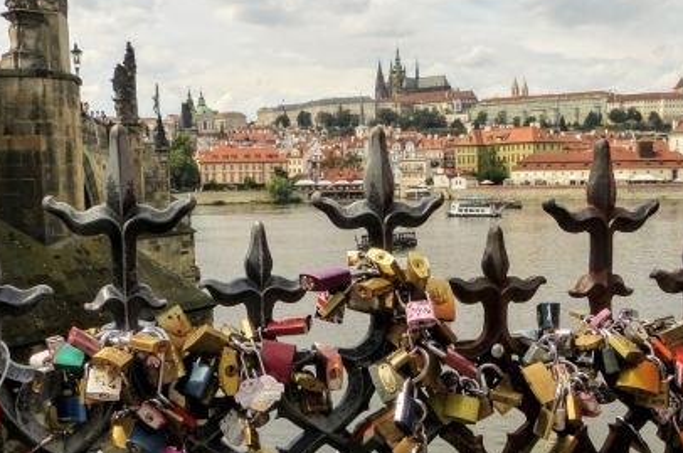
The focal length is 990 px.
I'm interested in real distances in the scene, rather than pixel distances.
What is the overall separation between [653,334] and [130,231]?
1352 mm

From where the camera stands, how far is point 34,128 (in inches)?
389

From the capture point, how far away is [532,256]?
43.6 m

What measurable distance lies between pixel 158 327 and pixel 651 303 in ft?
80.3

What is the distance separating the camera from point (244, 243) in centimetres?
5487

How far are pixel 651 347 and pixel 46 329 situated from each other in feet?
24.8

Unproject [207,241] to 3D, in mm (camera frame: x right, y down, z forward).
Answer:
(-7688, 871, 56952)

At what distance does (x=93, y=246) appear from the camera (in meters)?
11.1

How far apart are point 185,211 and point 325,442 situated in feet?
2.27

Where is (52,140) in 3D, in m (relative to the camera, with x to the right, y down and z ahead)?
(-2.94, -0.88, 10.08)

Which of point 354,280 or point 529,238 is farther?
point 529,238

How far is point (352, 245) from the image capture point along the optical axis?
5477cm

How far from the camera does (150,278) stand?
1189cm

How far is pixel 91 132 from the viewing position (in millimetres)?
21058

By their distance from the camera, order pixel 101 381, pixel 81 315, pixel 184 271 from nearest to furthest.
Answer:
1. pixel 101 381
2. pixel 81 315
3. pixel 184 271

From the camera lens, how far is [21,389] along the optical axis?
2238 mm

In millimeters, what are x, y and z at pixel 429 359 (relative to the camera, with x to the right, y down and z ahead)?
(207, 312, 2336)

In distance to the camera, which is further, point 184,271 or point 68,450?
point 184,271

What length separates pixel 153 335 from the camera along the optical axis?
2.21 m

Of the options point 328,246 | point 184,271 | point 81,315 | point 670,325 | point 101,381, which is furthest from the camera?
point 328,246

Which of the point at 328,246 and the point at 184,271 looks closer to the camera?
the point at 184,271

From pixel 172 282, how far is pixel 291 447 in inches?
384

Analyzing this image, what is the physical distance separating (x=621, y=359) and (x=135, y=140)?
24.7 metres
